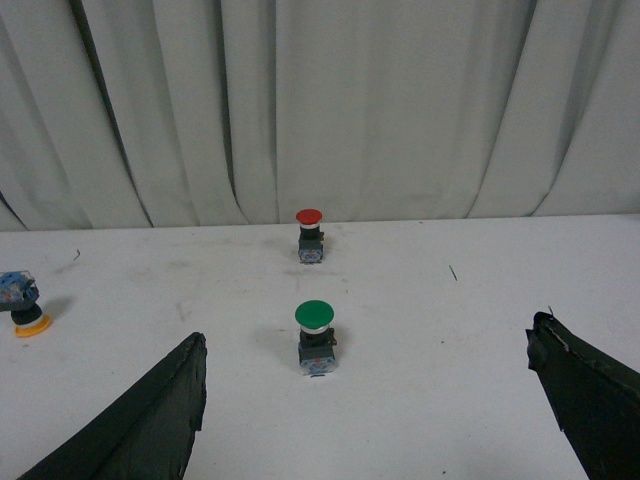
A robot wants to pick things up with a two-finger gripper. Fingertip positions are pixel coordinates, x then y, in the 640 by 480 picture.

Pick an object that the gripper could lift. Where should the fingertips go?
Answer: [[287, 336], [344, 333]]

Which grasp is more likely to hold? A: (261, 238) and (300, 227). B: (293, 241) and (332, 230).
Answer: B

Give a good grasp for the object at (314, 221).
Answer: [[292, 234], [328, 230]]

